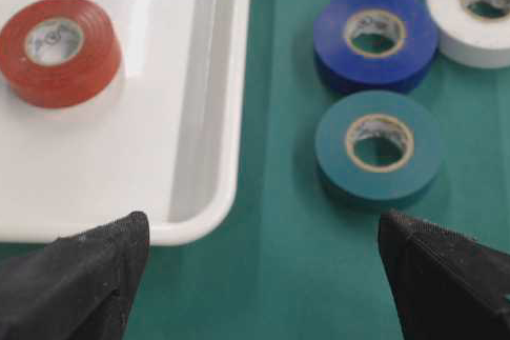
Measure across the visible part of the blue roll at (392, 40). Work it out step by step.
True size ≈ 7.5 cm
Edge pixels: (313, 40), (437, 40)
Apparent size = 437 - 313 = 124 px
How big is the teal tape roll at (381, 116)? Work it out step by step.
True size ≈ 6.9 cm
Edge pixels: (315, 150), (441, 150)
Apparent size = 441 - 315 = 126 px
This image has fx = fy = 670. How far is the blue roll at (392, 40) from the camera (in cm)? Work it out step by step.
Depth = focal length × true size / apparent size = 670 × 7.5 / 124 = 40.5 cm
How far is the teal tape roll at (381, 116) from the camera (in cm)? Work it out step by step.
Depth = focal length × true size / apparent size = 670 × 6.9 / 126 = 36.7 cm
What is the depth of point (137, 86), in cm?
42.2
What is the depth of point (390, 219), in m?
0.155
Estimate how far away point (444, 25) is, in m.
0.409
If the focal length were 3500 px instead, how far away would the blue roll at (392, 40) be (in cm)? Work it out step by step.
Depth = focal length × true size / apparent size = 3500 × 7.5 / 124 = 211.7 cm
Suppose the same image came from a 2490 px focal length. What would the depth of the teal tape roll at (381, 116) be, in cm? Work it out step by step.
Depth = focal length × true size / apparent size = 2490 × 6.9 / 126 = 136.4 cm
